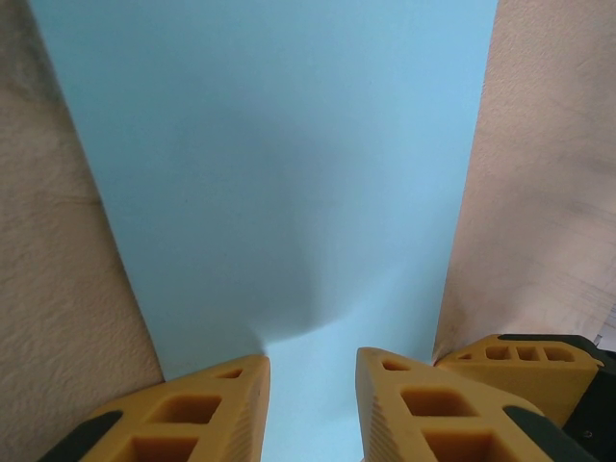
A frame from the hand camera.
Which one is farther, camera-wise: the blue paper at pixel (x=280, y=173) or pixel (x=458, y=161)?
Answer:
pixel (x=458, y=161)
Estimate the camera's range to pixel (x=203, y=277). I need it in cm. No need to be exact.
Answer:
7 centimetres
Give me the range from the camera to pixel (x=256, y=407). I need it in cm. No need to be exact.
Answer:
8 centimetres
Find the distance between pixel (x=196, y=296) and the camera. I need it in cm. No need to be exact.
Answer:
7 centimetres
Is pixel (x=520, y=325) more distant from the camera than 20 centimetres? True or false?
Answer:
true
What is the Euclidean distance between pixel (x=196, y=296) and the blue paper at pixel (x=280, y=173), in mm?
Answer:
29 millimetres
